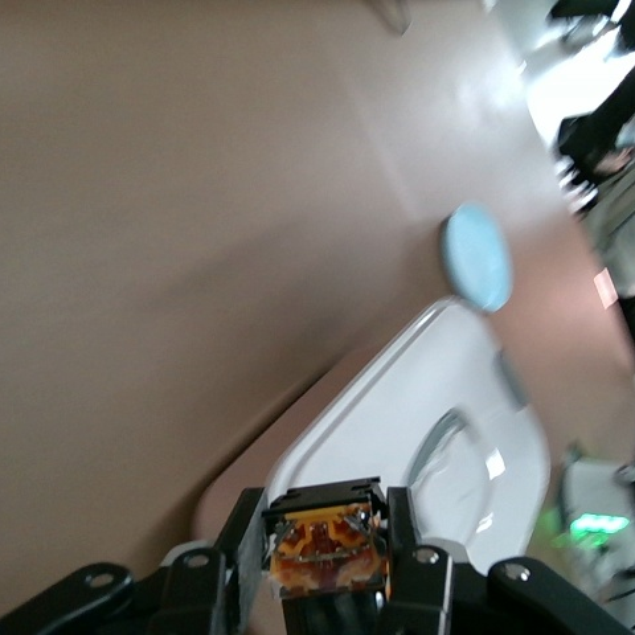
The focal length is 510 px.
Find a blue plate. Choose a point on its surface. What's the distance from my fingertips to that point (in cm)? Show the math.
Where the fingertips would meet: at (326, 516), depth ≈ 16.4 cm
Blue plate: at (476, 254), depth ≈ 85.8 cm
Ahead = object depth - fingertip depth = 85.8 - 16.4 = 69.4 cm
Right of the fingertips ≈ 20.8 cm
Down from the fingertips ≈ -17.7 cm
Total distance = √(ahead² + right² + down²) = √(69.4² + 20.8² + (-17.7)²) = 74.6 cm
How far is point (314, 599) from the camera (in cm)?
13.8
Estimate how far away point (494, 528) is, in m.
0.456
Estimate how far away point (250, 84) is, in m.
0.581
